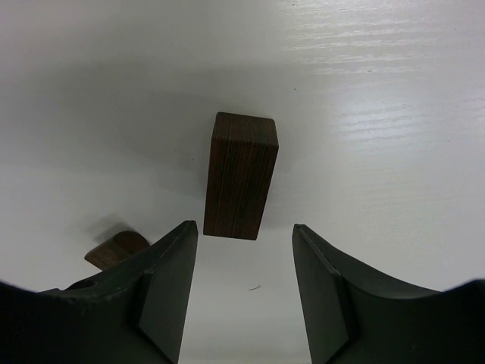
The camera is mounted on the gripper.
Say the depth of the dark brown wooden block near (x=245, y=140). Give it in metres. 0.128 m
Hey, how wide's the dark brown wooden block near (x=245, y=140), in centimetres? 2.8 cm
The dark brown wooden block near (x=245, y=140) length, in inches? 2.5 in
